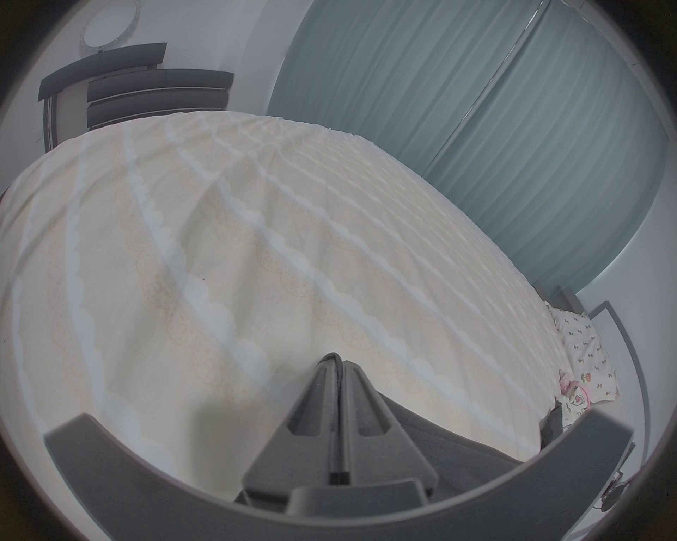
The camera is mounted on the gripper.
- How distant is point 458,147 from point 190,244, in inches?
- 58.3 inches.
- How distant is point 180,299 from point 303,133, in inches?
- 20.6 inches.
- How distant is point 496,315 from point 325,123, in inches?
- 69.5 inches.
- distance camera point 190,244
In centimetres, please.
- 10.8 centimetres.
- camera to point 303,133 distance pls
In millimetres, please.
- 429 millimetres.
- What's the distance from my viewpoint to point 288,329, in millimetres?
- 110 millimetres.
